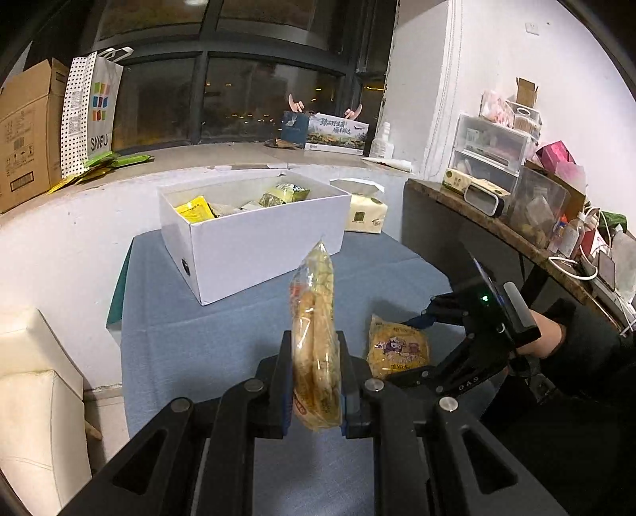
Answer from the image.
(1) I'm checking: the yellow pastry packet at [316, 330] further than 60 mm from the camera?
Solution: Yes
(2) The white open box at [254, 246] is how far from the camera in millimeters? Number only.
Solution: 317
(3) Determine whether the spot at [177, 364] or the tissue pack at [364, 214] is closer to the camera.
Solution: spot at [177, 364]
(4) dist the tissue pack at [364, 214] to the blue table at [191, 341] in millimeters? Number only.
Solution: 444
(5) what is the distance from camera to the cluttered dark desk at [517, 246] minus the distance to the spot at [328, 432]
(in millimeters) Number only.
Solution: 297
(6) what depth is the blue table at [191, 341] at
(in millimeters) Number only.
Solution: 254
